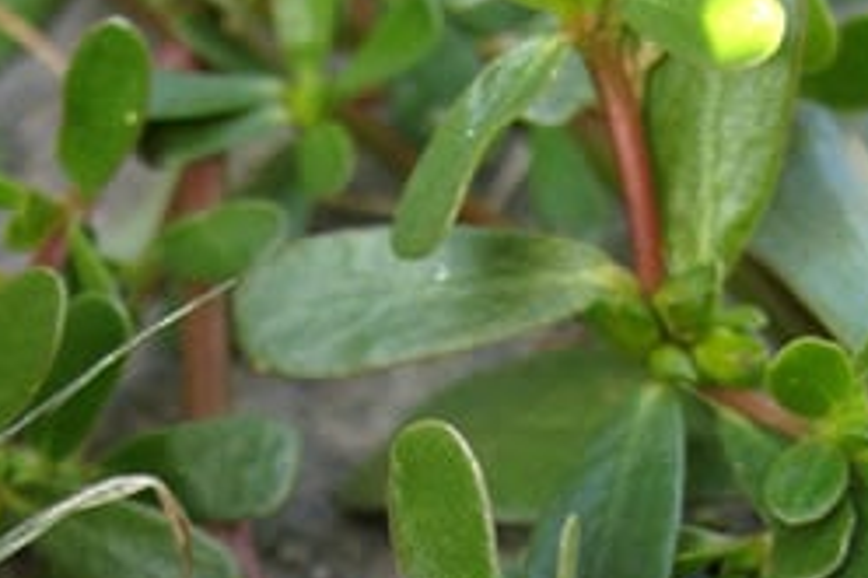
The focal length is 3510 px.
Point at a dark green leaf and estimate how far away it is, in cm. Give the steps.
Location: (411, 299)
Endpoints: (239, 320), (624, 271)
Span in pixels = √((624 − 239)² + (320 − 271)²) = 388 px
Real span ≈ 2.6 cm
Distance = focal length × real span / span in pixels = 3510 × 2.6 / 388 = 23.5 cm
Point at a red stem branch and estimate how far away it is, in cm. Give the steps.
Location: (631, 159)
Endpoints: (607, 43), (656, 289)
Span in pixels = √((656 − 607)² + (289 − 43)²) = 251 px
Real span ≈ 1.6 cm
Distance = focal length × real span / span in pixels = 3510 × 1.6 / 251 = 22.4 cm
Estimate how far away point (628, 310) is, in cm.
23.1
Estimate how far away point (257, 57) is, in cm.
27.3
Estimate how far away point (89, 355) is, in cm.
23.0
